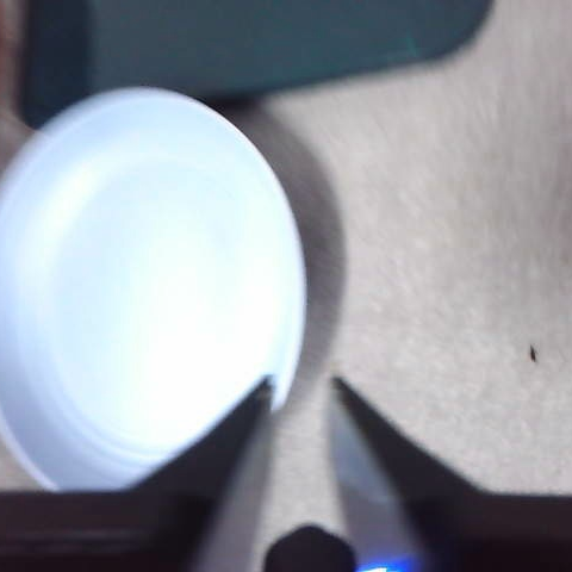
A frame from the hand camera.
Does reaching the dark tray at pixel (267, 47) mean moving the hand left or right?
left
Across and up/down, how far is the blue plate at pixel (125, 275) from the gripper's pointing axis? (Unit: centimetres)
9.3 centimetres left; 2.7 centimetres down
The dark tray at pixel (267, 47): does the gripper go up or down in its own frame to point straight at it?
up
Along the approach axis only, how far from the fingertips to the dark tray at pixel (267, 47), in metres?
0.172 metres
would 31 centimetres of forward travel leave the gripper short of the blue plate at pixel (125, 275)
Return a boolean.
false
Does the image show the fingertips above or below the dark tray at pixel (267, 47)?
below
